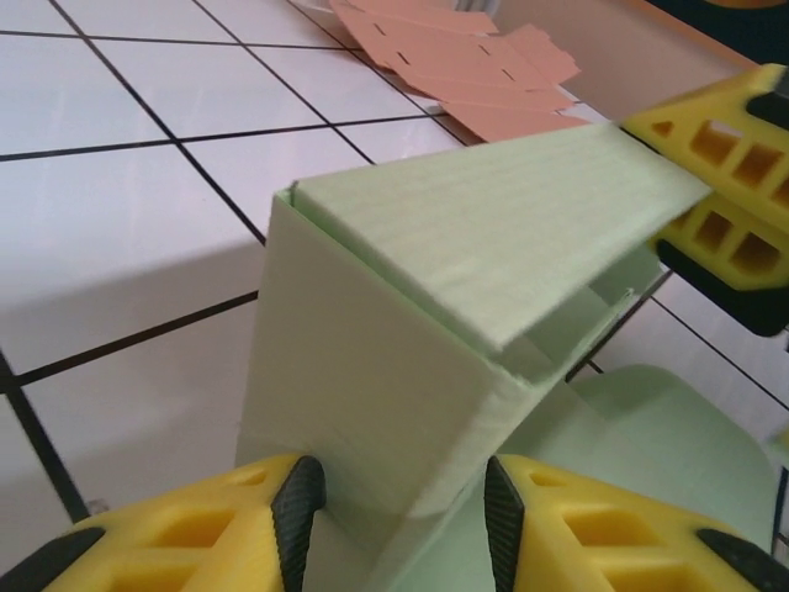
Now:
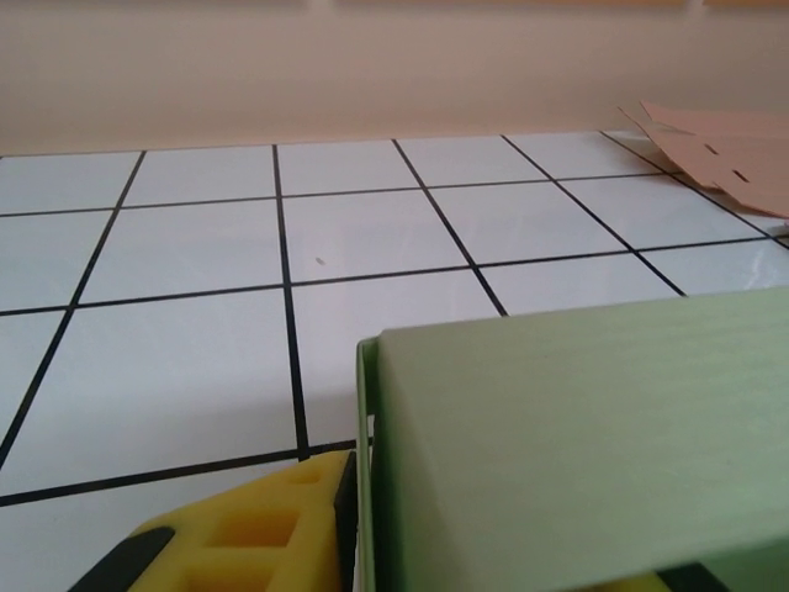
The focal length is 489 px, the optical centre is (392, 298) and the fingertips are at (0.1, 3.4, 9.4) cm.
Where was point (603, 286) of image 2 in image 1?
[309, 159]
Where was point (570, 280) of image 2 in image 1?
[280, 154]
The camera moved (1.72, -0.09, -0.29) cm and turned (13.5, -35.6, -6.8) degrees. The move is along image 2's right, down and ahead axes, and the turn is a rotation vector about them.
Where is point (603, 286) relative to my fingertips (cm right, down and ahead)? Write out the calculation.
Match in image 1: (309, 159)
Lens distortion: small
Corrected for the turn = (309, 159) rotated by (-13.5, 35.6, 6.8) degrees = (640, 284)
Parallax in x = 640 - 603 = 37 px
Pixels from centre = 640 - 392 = 248 px
Depth = (focal length * move right - pixels from centre * move ahead) / parallax = (489 * 1.72 - 248 * (-0.29)) / 37 = (841.08 - (-71.92)) / 37 = 913 / 37 = 24.7 cm
Right of the camera = (x - centre x) * depth / focal length = (603 - 392) * 24.7 / 489 = 10.7 cm
Down from the camera = (y - centre y) * depth / focal length = (286 - 298) * 24.7 / 489 = -0.6 cm
Offset = (right, down, depth) - fingertips = (10.7, -0.6, 24.7) - (0.1, 3.4, 9.4) = (10.6, -4.0, 15.3) cm
If I closed now, would that point be between the fingertips? no
